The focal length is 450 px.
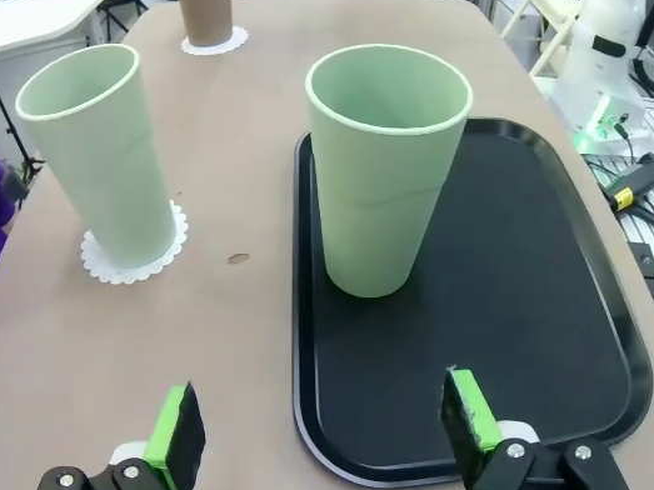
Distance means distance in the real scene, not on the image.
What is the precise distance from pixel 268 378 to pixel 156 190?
15.5cm

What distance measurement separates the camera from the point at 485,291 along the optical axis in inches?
12.99

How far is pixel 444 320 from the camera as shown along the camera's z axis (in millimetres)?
315

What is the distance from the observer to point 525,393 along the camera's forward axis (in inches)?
10.96

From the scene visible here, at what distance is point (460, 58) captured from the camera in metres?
0.557

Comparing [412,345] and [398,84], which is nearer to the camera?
[398,84]

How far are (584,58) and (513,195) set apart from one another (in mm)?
417

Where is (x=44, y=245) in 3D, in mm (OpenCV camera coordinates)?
(-258, 1, 359)

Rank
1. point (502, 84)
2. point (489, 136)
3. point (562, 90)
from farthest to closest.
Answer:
point (562, 90) → point (502, 84) → point (489, 136)

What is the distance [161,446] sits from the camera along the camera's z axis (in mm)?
102

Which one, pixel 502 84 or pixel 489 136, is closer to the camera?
pixel 489 136

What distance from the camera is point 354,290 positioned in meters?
0.320

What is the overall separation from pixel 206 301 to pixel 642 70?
0.768 meters

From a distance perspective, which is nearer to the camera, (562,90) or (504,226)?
(504,226)

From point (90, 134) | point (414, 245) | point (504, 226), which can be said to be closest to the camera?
point (90, 134)

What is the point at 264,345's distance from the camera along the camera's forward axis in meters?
0.306

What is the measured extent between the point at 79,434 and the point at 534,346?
32.6 cm

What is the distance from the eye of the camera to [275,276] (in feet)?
1.121

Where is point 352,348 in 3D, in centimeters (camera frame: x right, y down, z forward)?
(1.7, 7.0, 30.3)

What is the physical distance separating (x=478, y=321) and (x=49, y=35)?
0.902m

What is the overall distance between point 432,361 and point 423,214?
105mm

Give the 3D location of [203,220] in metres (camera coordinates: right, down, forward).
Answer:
(-0.105, -0.021, 0.375)

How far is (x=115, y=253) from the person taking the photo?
1.075ft
